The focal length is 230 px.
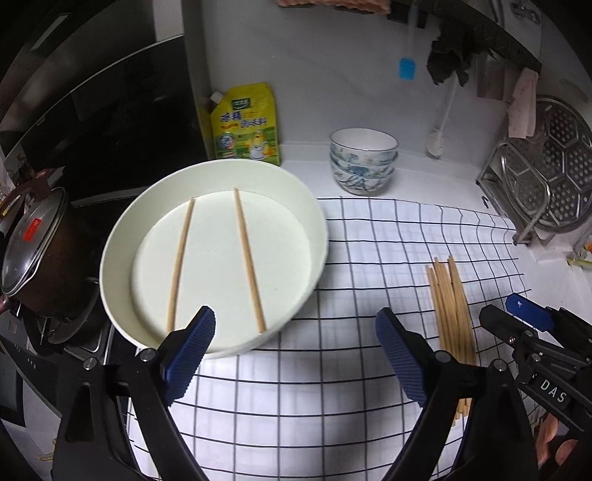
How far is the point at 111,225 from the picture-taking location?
35.5 cm

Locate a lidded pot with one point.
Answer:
(33,237)

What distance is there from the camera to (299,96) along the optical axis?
0.354 metres

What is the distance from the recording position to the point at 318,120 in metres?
0.394

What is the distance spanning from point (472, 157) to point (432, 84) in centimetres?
23.9

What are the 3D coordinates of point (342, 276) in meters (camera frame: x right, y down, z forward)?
(0.062, 0.038, 0.298)

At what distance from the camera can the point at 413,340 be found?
7.9cm

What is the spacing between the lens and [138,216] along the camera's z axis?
28.3 cm

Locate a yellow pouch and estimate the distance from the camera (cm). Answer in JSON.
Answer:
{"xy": [246, 126], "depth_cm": 38.2}

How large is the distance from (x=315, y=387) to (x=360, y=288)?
13.9 cm

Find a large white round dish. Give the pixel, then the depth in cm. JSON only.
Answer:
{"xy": [122, 229], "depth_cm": 25.5}

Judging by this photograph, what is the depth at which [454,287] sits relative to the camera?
0.279 metres

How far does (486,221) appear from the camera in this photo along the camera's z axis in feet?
1.091

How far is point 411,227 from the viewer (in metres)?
0.348

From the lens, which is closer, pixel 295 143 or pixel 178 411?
pixel 178 411

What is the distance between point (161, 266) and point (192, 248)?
52 mm

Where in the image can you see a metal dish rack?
(548, 185)

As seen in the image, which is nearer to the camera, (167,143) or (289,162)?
(167,143)

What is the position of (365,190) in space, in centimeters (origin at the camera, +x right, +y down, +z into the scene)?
(11.9, -9.8, 36.6)

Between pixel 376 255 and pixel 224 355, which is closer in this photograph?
pixel 224 355

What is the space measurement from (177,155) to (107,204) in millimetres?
242
